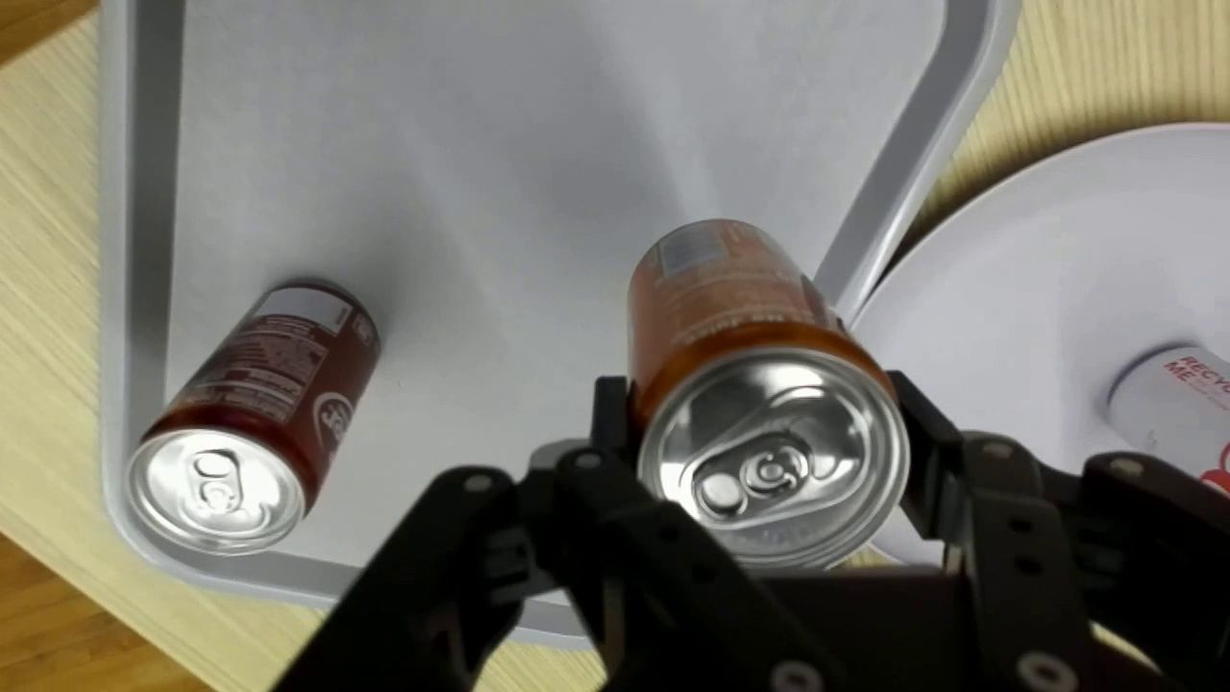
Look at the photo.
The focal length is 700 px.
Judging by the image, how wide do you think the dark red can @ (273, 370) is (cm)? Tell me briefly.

5.7 cm

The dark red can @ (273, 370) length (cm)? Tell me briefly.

Roughly 11.3 cm at its longest.

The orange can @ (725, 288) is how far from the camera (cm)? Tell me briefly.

The depth is 16.1 cm.

